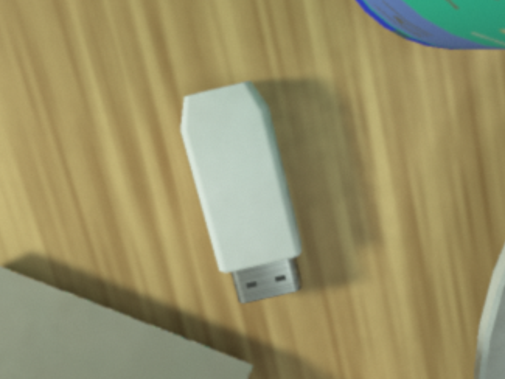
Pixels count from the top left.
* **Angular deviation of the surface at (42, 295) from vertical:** 43°
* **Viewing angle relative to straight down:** 11°
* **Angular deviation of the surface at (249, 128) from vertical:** 90°
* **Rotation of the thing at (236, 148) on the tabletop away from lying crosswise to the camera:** 76°
